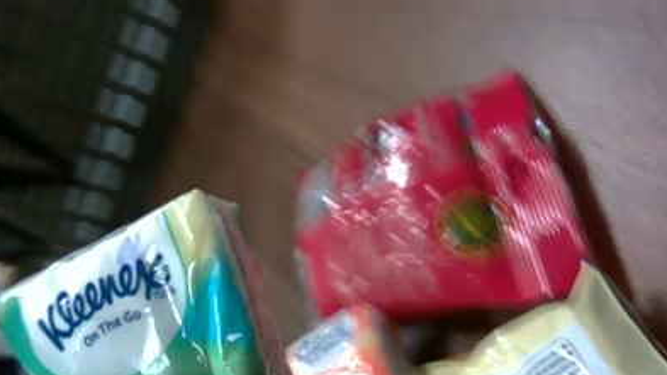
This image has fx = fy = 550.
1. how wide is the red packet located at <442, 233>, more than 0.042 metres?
Yes.
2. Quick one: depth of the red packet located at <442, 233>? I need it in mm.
226 millimetres.
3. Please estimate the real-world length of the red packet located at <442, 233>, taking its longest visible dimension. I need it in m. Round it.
0.13 metres.
